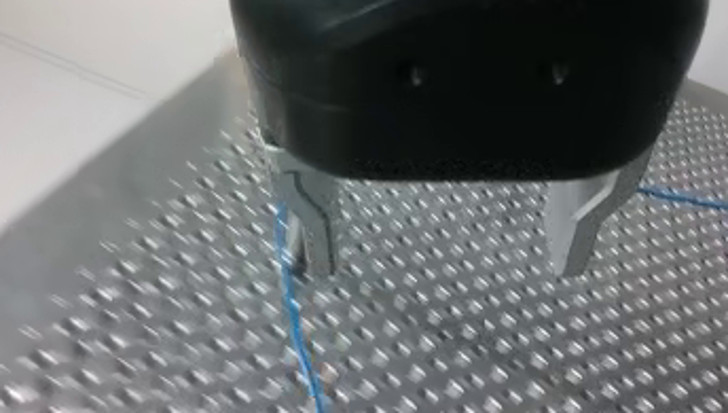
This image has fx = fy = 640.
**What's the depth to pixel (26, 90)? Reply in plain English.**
Roughly 1.485m from the viewpoint.

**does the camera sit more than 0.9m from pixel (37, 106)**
Yes

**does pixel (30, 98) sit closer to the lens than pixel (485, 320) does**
No

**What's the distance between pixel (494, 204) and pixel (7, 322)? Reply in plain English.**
approx 0.290m

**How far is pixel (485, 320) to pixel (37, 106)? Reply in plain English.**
It's about 1.375m.

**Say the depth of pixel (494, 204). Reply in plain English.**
The camera is 0.436m from pixel (494, 204).

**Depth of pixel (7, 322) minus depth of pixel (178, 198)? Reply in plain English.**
Roughly -0.083m.

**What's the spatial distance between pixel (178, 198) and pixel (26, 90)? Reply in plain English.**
Estimated: 1.311m.

